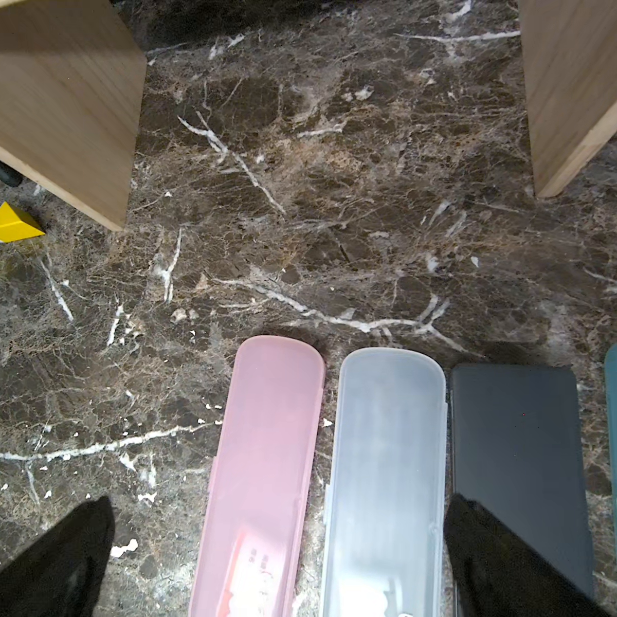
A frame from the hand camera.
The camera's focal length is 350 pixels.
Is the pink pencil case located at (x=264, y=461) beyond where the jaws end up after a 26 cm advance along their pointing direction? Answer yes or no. no
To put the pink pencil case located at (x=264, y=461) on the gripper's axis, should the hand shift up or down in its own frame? down
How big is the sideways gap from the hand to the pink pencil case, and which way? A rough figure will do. 1 cm to the left
